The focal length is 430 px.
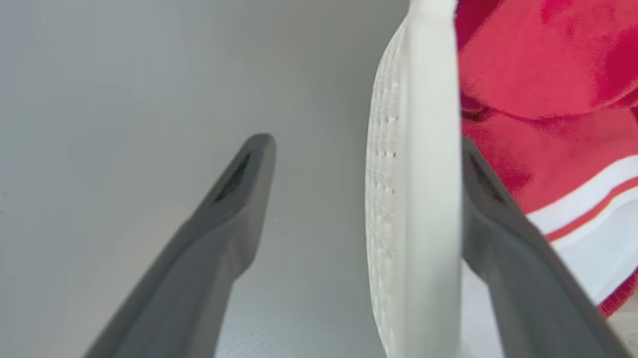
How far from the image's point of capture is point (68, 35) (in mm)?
208

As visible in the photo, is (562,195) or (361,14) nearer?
(562,195)

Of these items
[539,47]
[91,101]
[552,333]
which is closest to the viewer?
[552,333]

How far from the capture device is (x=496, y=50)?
112 mm

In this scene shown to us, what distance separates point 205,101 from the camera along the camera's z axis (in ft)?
0.72

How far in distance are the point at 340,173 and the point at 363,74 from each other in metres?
0.06

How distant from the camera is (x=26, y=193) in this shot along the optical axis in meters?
0.21

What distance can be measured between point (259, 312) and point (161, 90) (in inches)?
4.95

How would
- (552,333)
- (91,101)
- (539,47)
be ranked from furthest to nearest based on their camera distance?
(91,101) → (539,47) → (552,333)

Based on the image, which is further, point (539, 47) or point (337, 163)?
point (337, 163)

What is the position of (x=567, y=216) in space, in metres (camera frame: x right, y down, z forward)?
(0.074, 0.011, 0.125)

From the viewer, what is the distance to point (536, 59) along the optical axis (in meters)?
0.12

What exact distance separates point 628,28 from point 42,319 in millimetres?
276

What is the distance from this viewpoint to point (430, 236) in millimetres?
79

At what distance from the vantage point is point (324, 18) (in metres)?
0.22

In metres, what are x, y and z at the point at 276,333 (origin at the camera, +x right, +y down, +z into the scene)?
(-0.022, 0.081, 0.237)

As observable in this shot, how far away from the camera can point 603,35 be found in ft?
0.40

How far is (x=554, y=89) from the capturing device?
0.12 metres

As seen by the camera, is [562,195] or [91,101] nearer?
[562,195]

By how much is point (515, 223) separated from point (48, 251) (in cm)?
22.0

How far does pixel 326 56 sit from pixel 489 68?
4.95 inches

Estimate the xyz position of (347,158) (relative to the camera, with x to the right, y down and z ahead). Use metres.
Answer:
(0.016, -0.012, 0.232)

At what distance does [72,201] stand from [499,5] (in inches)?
8.23
